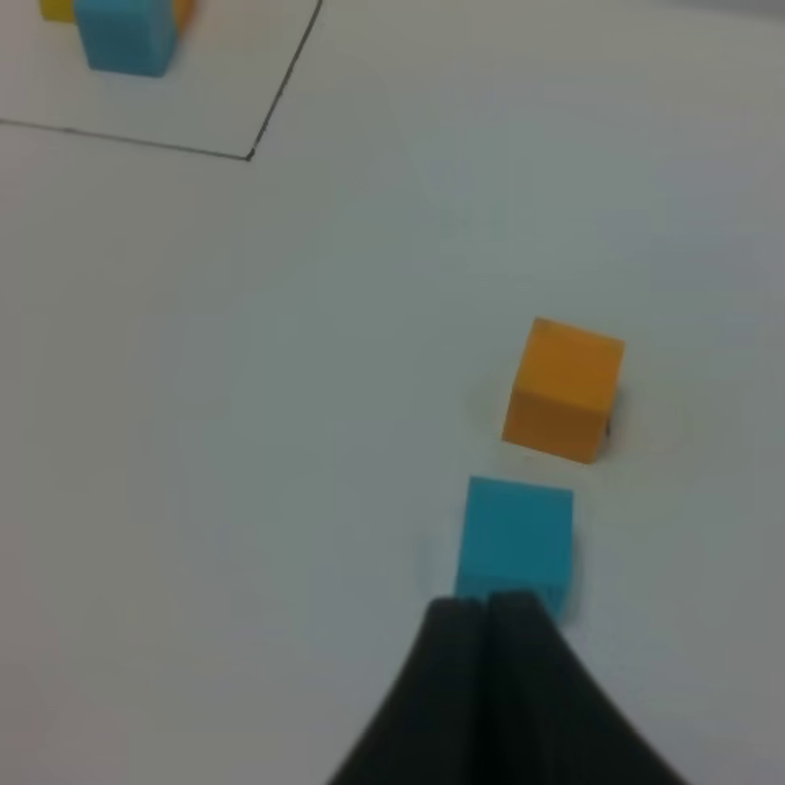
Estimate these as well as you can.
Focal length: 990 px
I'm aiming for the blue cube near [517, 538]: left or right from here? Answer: right
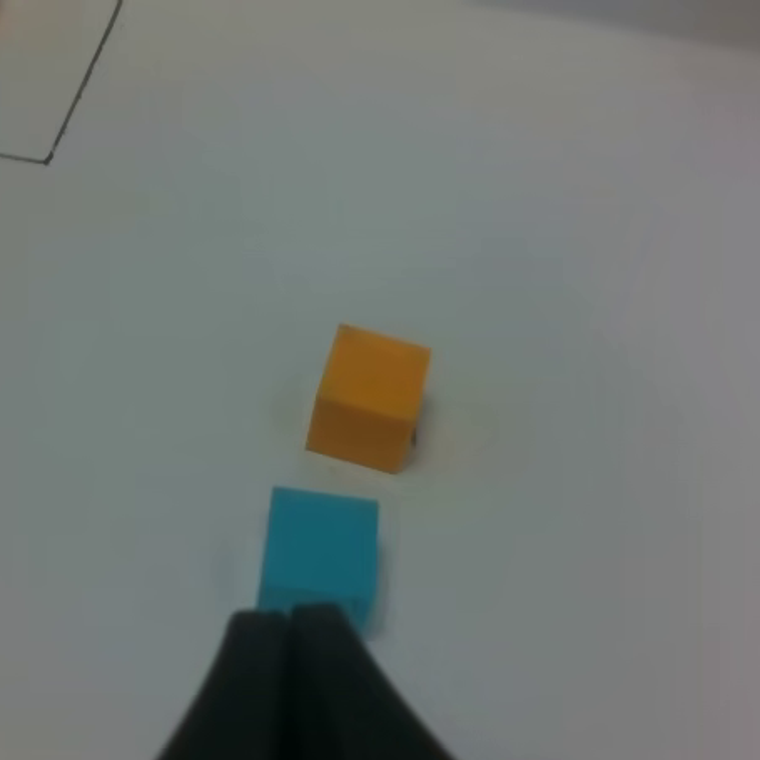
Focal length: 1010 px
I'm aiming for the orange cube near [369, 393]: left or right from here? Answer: right
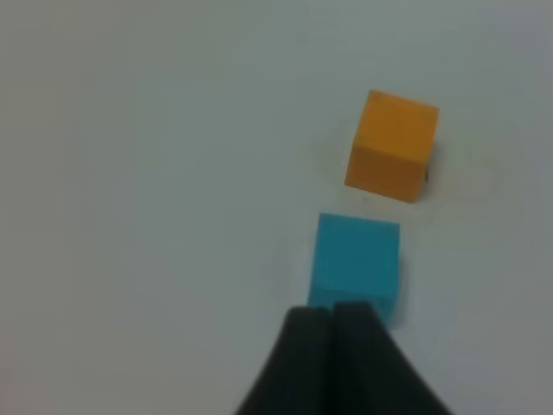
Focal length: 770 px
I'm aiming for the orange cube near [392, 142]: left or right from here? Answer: right
